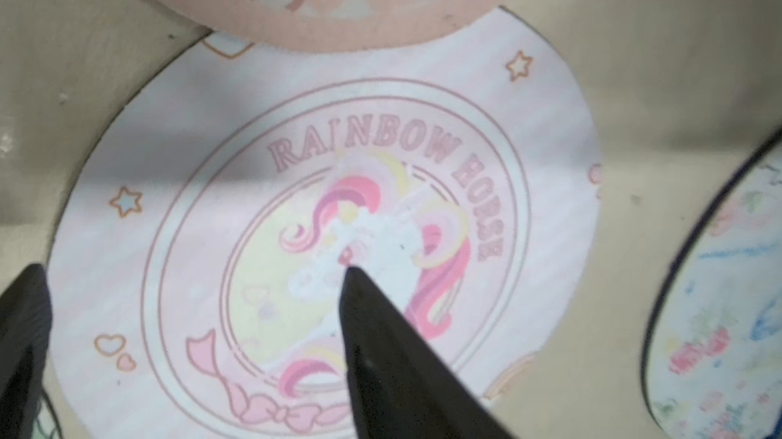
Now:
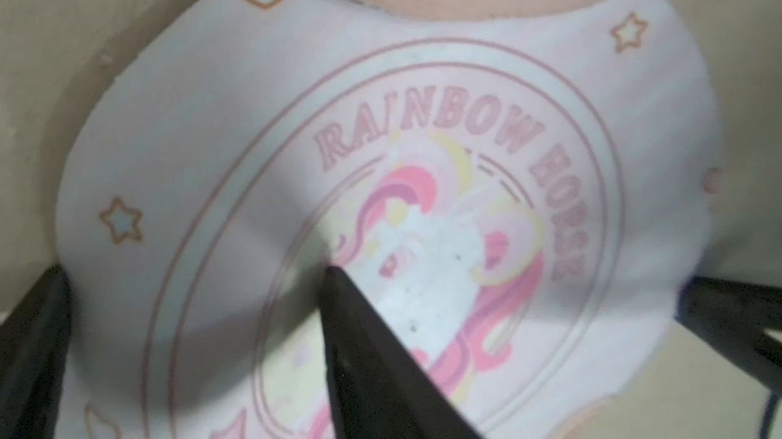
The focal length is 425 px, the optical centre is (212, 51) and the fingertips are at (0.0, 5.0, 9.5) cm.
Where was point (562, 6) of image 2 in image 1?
[421, 37]
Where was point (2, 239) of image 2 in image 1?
out of view
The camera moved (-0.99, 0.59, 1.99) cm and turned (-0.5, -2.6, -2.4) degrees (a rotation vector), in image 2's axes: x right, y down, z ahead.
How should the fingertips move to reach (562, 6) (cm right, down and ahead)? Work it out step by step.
Same point in image 1: (421, 37)
Lens distortion: small
Without the rotation = (421, 37) rotated by (0.5, 2.6, 2.4) degrees = (446, 42)
Disparity in x = 446 - 562 = -116 px
Pixels from centre = 446 - 212 = 234 px
Depth = (focal length * move right - pixels from centre * move ahead) / disparity = (425 * (-0.99) - 234 * 1.99) / (-116) = (-420.75 - 465.66) / (-116) = -886.41 / (-116) = 7.6 cm
Right of the camera = (x - centre x) * depth / focal length = (562 - 212) * 7.6 / 425 = 6.3 cm
Down from the camera = (y - centre y) * depth / focal length = (6 - 51) * 7.6 / 425 = -0.8 cm
From the fingertips = (right, down, depth) - fingertips = (6.3, -0.8, 7.6) - (0.0, 5.0, 9.5) = (6.3, -5.8, -1.9) cm
Is that point where the fingertips would close? no
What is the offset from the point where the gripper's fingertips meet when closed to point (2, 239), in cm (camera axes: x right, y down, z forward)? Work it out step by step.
Same point in image 1: out of view, so can't triangulate
Estimated depth ≈ 8.3 cm
Right of the camera ≈ -4.1 cm
Down from the camera ≈ 3.5 cm
From the fingertips = (right, down, depth) - fingertips = (-4.1, 3.5, 8.3) - (0.0, 5.0, 9.5) = (-4.1, -1.5, -1.2) cm
Is that point where the fingertips would close? no
